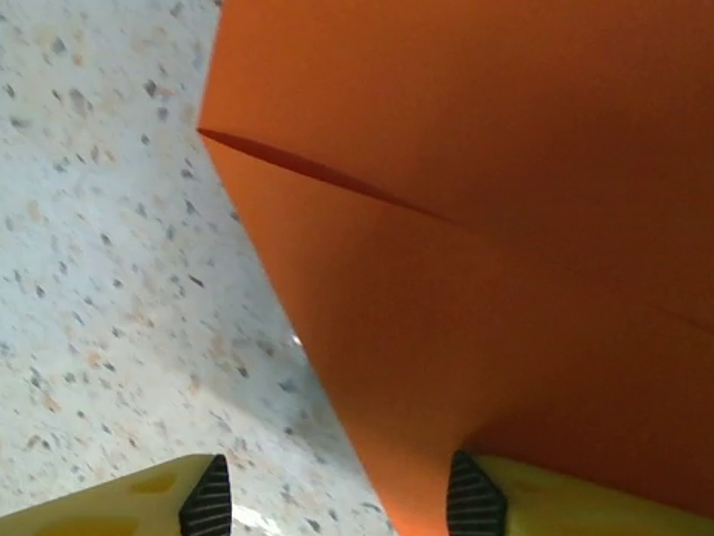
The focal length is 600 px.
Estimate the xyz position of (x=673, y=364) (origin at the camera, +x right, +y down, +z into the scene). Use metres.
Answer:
(0.040, 0.012, 0.076)

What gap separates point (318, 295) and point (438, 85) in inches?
1.44

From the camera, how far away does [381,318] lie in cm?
9.2

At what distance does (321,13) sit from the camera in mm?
84

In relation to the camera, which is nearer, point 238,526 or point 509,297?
point 509,297

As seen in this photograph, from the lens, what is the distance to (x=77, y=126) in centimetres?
10.7

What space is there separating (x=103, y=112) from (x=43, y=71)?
0.62 inches

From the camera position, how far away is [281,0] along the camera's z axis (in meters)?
0.09

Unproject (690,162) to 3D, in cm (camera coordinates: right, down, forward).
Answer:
(3.9, -1.2, 7.1)

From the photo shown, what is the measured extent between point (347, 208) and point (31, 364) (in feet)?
0.28

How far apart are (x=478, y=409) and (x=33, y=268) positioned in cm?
9.2

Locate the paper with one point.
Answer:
(532,117)

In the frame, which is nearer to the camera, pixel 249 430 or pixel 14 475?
pixel 249 430

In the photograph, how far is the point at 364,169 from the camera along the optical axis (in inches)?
3.42

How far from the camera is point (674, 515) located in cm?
6.9

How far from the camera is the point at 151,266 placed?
0.11 meters

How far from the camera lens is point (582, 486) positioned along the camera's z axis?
0.252ft

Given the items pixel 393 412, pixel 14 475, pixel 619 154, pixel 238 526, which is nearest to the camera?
pixel 619 154
